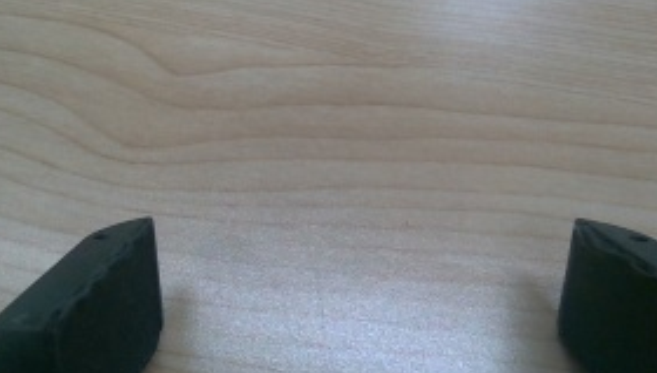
depth from camera for the spot at (217,308)
(in cm) A rough figure will do. Format: JSON
=> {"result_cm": 11}
Of the spot at (651,38) and the spot at (245,287), which lies nearer to the camera? Format: JSON
=> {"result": "spot at (245,287)"}
Identify whichever of the spot at (416,85) and the spot at (285,364) lies farther from the camera. Format: JSON
=> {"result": "spot at (416,85)"}
I'd like the distance from the camera to the spot at (29,214). (in cm) A rough figure will do. Format: JSON
=> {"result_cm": 12}
Check whether the distance from the camera to the spot at (207,367) is below 18 centimetres. Format: JSON
=> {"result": true}
